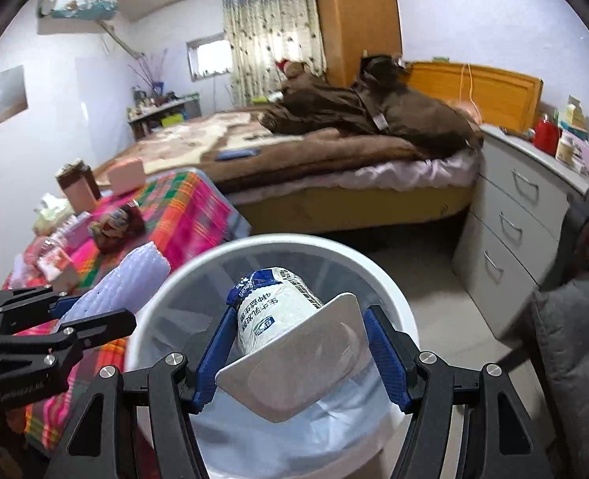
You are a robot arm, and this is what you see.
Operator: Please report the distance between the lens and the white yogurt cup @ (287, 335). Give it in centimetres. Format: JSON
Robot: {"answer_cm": 8.1}
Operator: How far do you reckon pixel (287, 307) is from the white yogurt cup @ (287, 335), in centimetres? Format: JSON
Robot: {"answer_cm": 1.7}
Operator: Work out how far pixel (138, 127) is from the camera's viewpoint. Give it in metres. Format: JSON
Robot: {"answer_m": 1.986}
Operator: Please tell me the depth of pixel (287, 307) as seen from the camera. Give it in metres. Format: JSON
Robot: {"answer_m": 0.097}
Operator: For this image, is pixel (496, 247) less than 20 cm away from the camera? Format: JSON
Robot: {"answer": false}
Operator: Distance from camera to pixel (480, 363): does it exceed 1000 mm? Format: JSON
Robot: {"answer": false}
